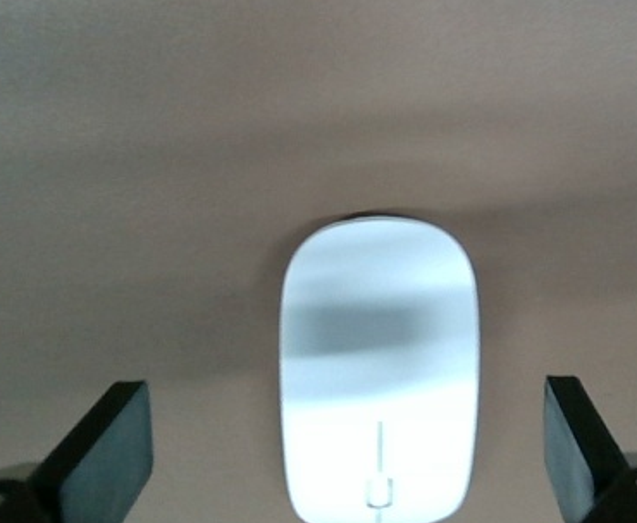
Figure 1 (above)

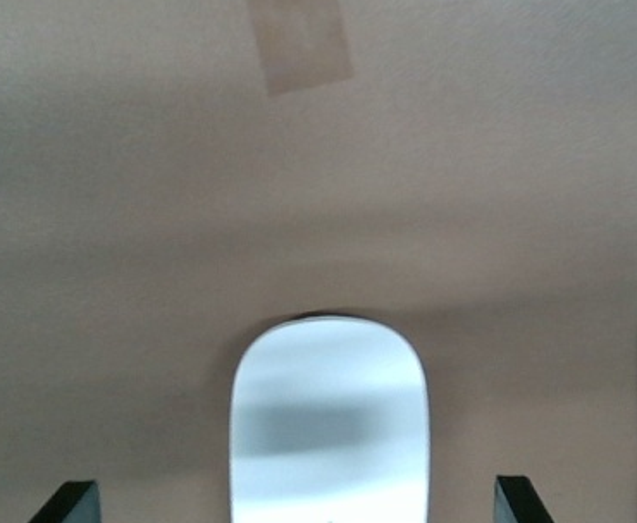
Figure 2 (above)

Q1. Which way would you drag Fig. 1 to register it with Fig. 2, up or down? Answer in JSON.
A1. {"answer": "down"}

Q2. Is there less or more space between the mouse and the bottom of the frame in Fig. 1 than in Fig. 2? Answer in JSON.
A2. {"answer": "more"}

